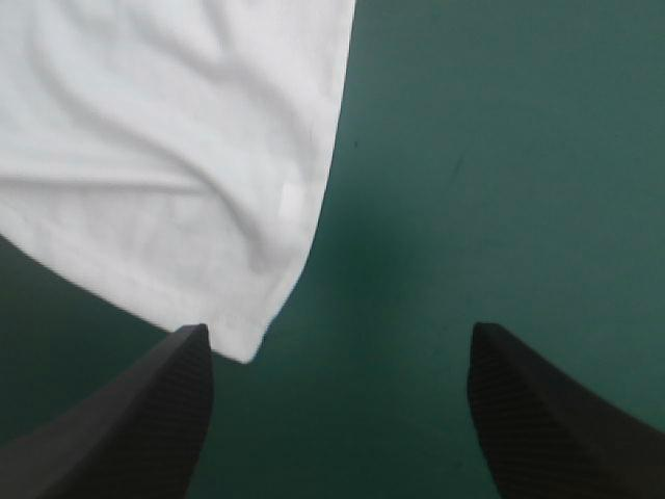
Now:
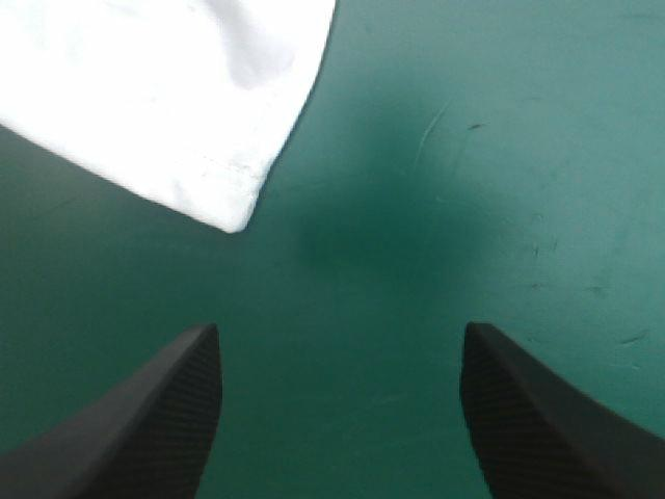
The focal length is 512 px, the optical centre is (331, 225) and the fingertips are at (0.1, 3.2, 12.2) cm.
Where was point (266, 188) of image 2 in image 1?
[268, 333]
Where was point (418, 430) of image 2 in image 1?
out of view
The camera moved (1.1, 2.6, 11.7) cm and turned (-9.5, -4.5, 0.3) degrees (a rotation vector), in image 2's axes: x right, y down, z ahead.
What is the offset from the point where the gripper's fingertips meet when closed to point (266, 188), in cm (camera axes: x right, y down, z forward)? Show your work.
Match in image 1: (268, 333)
Lens distortion: small
Without the rotation = (268, 333) rotated by (9.5, 4.5, -0.3) degrees = (310, 246)
Disparity in y = 246 - 188 = 58 px
Pixels from centre = 246 - 225 = 21 px
Depth = (focal length * move down - pixels from centre * move ahead) / disparity = (512 * 2.6 - 21 * 11.7) / 58 = (1331.2 - 245.7) / 58 = 1085.5 / 58 = 18.7 cm
Right of the camera = (x - centre x) * depth / focal length = (266 - 331) * 18.7 / 512 = -2.4 cm
Down from the camera = (y - centre y) * depth / focal length = (188 - 225) * 18.7 / 512 = -1.4 cm
Offset = (right, down, depth) - fingertips = (-2.4, -1.4, 18.7) - (0.1, 3.2, 12.2) = (-2.5, -4.6, 6.5) cm
Between the fingers? no
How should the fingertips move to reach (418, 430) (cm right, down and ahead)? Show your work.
Match in image 1: out of view, so can't triangulate
Estimated depth ≈ 19.8 cm
Right of the camera = (x - centre x) * depth / focal length = (418 - 331) * 19.8 / 512 = 3.4 cm
Down from the camera = (y - centre y) * depth / focal length = (430 - 225) * 19.8 / 512 = 7.9 cm
Offset = (right, down, depth) - fingertips = (3.4, 7.9, 19.8) - (0.1, 3.2, 12.2) = (3.3, 4.7, 7.6) cm
Between the fingers? no
